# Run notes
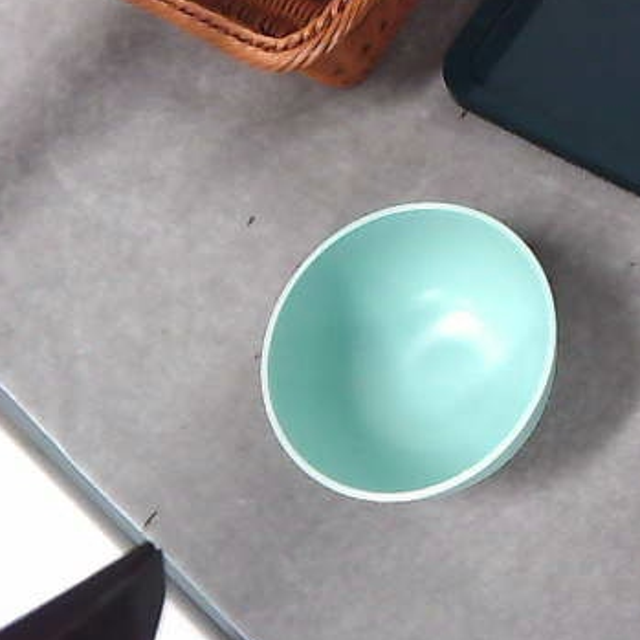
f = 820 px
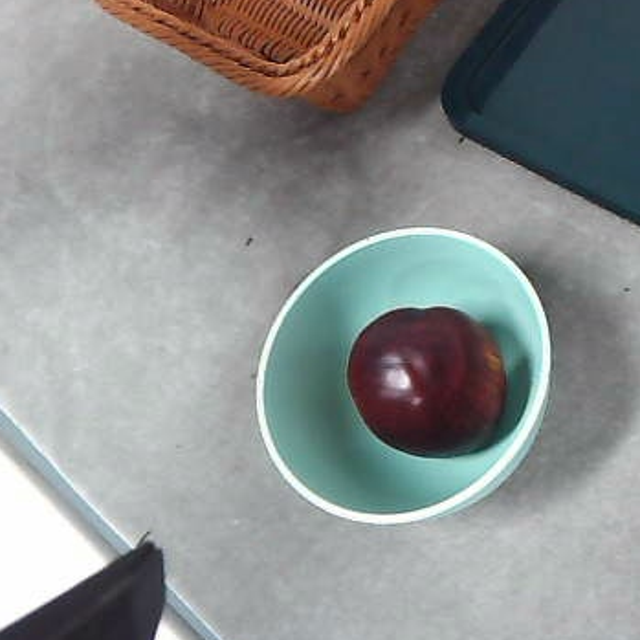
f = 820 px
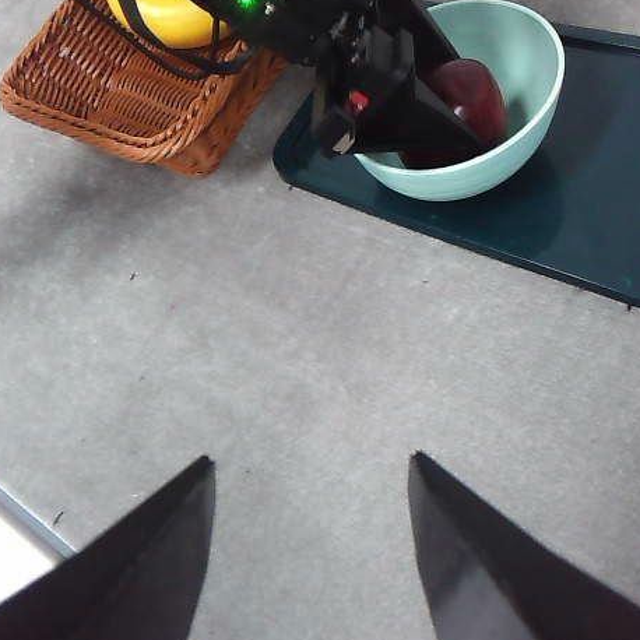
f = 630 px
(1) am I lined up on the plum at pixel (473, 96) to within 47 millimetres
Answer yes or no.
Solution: no
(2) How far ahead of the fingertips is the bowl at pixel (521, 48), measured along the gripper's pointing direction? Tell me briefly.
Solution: 271 millimetres.
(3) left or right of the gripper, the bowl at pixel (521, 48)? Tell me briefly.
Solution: Easy: right.
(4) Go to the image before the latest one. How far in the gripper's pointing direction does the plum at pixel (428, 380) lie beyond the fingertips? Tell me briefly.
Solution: Close to 178 millimetres.
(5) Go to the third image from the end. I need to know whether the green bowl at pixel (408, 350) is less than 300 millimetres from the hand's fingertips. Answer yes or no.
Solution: yes
